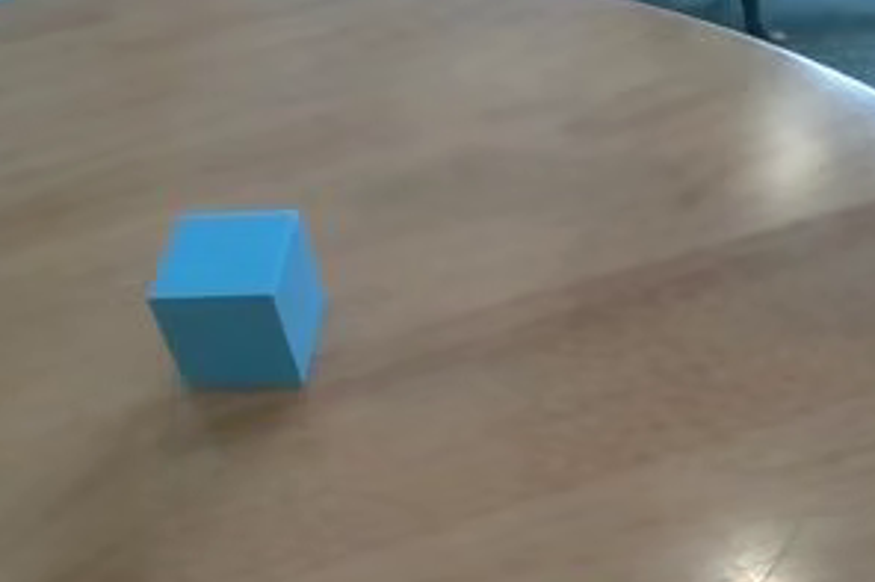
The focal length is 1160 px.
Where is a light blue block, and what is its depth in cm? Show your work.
Position in the image: (235, 296)
Edges: (236, 214), (236, 385)
Span in the image = 385 - 214 = 171 px
Physical span ~ 4.1 cm
Depth = focal length * physical span / span in the image = 1160 * 4.1 / 171 = 27.8 cm
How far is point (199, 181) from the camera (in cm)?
34.0
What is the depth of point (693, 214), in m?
0.309
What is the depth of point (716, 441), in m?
0.257
